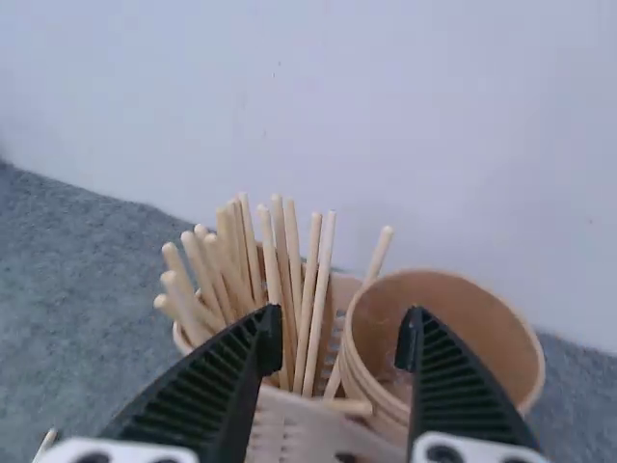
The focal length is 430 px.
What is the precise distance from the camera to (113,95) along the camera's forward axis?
1.264ft

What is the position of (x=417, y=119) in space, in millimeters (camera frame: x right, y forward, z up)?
(72, 313, 81)

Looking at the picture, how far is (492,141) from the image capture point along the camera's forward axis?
0.307 m

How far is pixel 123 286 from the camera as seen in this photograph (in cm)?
37.9

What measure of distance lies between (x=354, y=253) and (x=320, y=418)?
0.248m

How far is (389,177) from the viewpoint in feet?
1.152

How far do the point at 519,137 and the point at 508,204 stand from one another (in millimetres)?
56

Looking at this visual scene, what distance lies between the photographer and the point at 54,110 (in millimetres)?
421

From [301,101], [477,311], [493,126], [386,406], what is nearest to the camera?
[386,406]

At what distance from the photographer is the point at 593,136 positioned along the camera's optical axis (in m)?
0.285

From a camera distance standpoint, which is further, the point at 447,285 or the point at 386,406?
the point at 447,285

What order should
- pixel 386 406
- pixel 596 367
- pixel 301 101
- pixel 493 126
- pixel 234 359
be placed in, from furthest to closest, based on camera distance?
pixel 596 367 → pixel 301 101 → pixel 493 126 → pixel 386 406 → pixel 234 359

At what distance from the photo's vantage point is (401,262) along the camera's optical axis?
1.353ft

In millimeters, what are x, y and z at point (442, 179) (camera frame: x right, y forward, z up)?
(96, 339, 41)

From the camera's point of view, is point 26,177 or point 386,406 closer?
point 386,406

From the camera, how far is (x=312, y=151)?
0.358 metres

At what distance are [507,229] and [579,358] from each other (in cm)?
15.0

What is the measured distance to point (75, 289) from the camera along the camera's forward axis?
0.370 metres

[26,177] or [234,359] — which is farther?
[26,177]

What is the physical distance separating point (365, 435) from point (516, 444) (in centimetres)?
11.1

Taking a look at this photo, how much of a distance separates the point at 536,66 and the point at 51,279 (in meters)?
0.405

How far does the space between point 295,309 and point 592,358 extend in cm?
31.6

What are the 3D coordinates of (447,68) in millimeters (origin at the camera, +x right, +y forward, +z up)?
(85, 285, 107)
